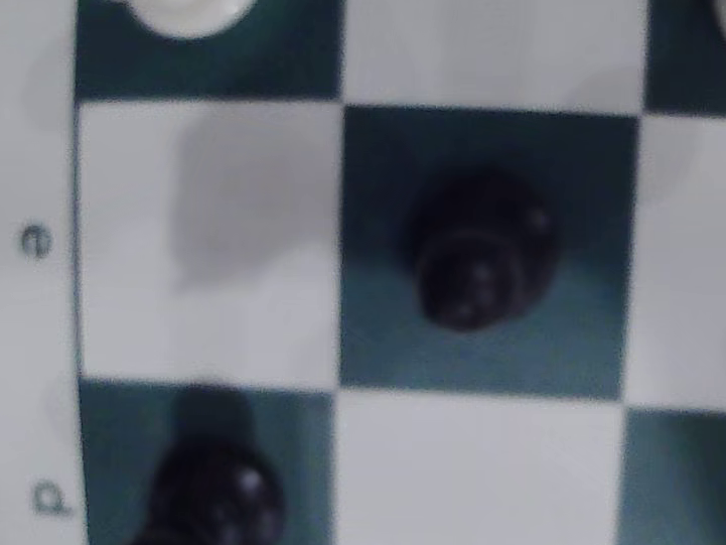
the spot at (x=178, y=190) depth value ... 0.163m.
the spot at (x=381, y=455) camera depth ... 0.165m.
camera-to-spot at (x=330, y=156) distance ... 0.159m.
the spot at (x=389, y=256) depth estimate ... 0.160m.
3D distance between the spot at (x=437, y=38) and the spot at (x=553, y=413) ... 0.051m.
